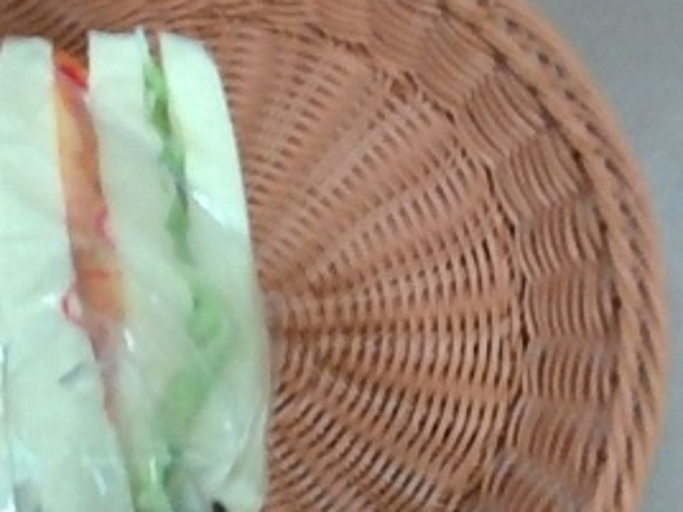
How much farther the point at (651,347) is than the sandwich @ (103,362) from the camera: 16.9 cm.
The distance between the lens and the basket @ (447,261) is 34.6 cm.
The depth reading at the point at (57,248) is 14.3 cm.
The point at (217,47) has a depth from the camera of 34.3 cm.
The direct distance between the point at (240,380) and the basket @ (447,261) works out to 20.8 cm.
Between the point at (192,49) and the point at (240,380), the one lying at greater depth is the point at (192,49).
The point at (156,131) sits 15.8 cm from the camera.
